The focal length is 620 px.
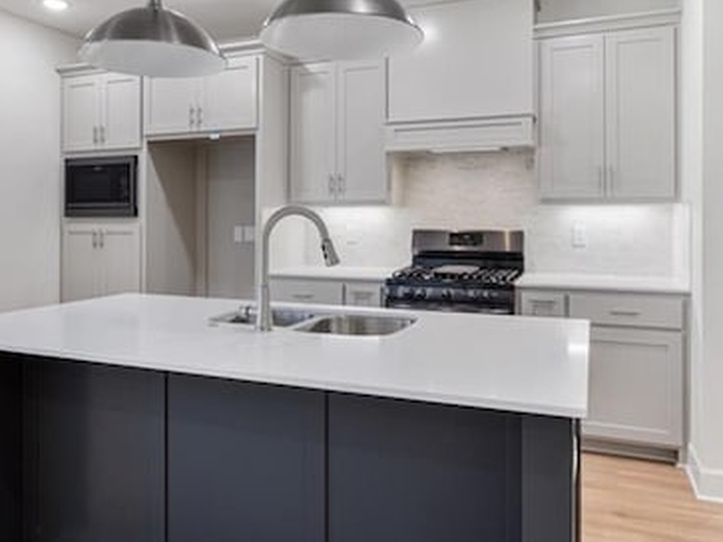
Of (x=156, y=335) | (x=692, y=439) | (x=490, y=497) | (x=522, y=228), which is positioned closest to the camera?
(x=490, y=497)

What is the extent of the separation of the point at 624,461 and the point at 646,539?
888 millimetres

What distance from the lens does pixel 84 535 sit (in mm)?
2270

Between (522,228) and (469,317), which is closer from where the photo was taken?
(469,317)

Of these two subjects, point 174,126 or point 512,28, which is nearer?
point 512,28

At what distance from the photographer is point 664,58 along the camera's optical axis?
3415 millimetres

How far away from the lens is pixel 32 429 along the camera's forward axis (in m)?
2.34

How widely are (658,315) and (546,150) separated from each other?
3.81ft

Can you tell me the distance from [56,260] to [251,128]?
195 centimetres

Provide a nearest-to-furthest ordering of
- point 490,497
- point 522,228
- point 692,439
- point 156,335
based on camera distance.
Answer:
1. point 490,497
2. point 156,335
3. point 692,439
4. point 522,228

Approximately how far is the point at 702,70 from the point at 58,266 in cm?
451

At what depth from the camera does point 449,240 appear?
4224mm

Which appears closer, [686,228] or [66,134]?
[686,228]

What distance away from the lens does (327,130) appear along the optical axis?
4.22 m

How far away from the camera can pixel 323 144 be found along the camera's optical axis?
424 centimetres

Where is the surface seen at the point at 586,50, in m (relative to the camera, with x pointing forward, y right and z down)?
(3.56, 1.34, -1.31)

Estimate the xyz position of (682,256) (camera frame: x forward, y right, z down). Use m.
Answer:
(3.59, 1.87, -0.09)

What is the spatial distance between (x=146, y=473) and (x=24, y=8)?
364 centimetres

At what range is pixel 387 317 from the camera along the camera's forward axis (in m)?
2.35

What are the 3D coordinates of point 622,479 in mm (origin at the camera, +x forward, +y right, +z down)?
(3179, 1317, 1040)

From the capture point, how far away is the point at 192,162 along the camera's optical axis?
4960 millimetres

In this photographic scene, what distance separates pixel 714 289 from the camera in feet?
9.45

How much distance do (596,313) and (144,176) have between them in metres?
3.21
